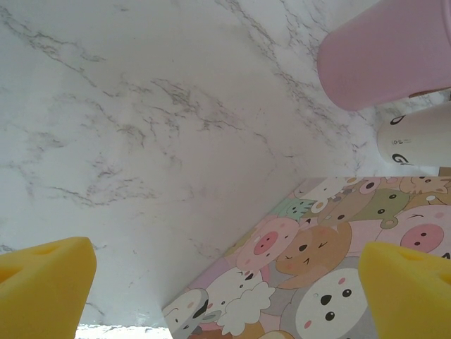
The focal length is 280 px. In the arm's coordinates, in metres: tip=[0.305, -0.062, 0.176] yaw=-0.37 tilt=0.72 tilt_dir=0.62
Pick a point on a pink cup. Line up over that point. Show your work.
Pink cup: pixel (389, 54)
Going straight down, the gripper lands at: (147, 213)
Gap right in the image ≈ 0.205 m
Gap up in the image ≈ 0.152 m
Image right, in the arm's axes = (cos(yaw), sin(yaw)) = (cos(-0.37), sin(-0.37)) = (0.932, -0.362)
Image up, in the arm's axes = (-sin(yaw), cos(yaw)) = (0.362, 0.932)
Move = gap right * image right + gap up * image up = 0.205 * (0.932, -0.362) + 0.152 * (0.362, 0.932) = (0.246, 0.067) m
Target = tip + move = (0.305, -0.062) + (0.246, 0.067) = (0.551, 0.005) m
Length of the move = sqrt(0.246^2 + 0.067^2) = 0.255 m
Lined up before the move (within 0.02 m)? 0.255 >= 0.02, so no
